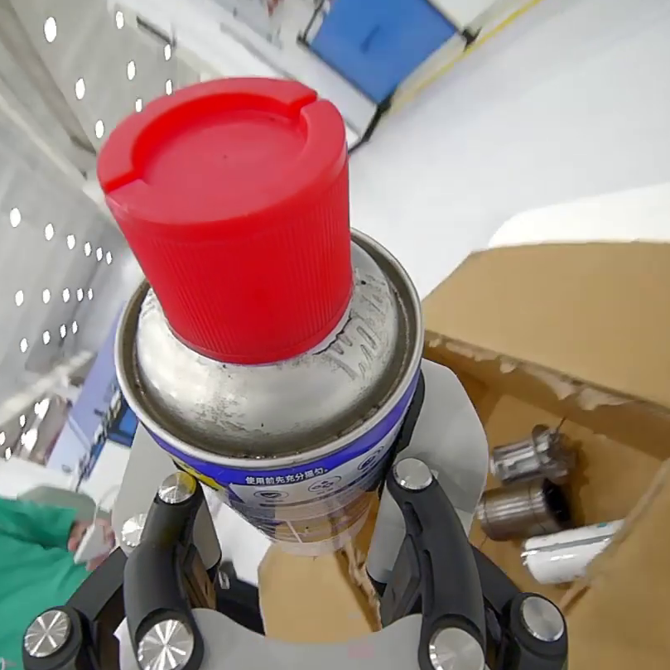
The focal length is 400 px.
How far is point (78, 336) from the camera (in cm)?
567.4
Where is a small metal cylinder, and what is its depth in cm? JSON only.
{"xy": [533, 507], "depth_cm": 33.9}
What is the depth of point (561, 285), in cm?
28.6
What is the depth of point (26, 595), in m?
0.61
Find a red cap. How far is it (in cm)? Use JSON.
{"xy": [224, 185], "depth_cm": 4.9}
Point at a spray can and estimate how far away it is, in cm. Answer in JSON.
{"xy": [268, 339], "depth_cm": 6.3}
